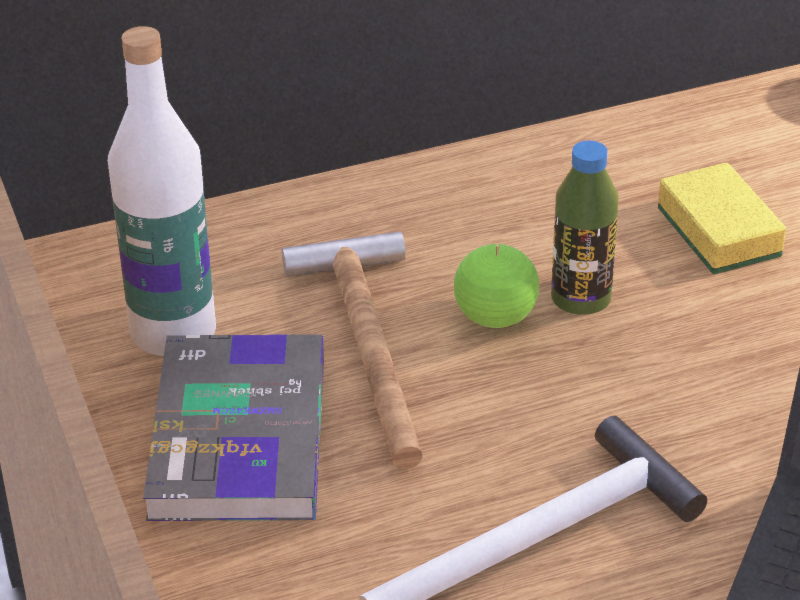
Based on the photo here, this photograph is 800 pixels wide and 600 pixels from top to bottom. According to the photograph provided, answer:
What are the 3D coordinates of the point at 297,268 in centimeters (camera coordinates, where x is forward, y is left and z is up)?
(179.9, 9.3, 2.8)

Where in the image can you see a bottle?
(159, 207)

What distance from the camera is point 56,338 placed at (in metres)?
1.361

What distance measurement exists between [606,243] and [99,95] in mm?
591

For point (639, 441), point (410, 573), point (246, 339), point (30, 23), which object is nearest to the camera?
point (410, 573)

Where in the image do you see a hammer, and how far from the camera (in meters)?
[556, 515], 1.545 meters

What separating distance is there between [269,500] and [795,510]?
1.353ft

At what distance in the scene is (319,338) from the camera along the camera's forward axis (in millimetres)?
1707

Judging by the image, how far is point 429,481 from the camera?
63.30 inches

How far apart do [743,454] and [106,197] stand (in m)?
0.793

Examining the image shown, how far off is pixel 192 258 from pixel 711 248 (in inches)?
18.57

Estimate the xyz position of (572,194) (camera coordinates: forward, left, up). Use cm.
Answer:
(169.8, -14.7, 9.0)

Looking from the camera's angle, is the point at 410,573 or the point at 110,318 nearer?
the point at 410,573

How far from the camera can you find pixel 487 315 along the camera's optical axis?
172.0 centimetres

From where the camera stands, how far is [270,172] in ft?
7.087

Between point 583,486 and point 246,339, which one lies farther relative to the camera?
point 246,339

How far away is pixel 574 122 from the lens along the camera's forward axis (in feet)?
6.561

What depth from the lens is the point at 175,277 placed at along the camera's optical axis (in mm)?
1677

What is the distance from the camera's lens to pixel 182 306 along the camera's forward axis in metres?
1.699
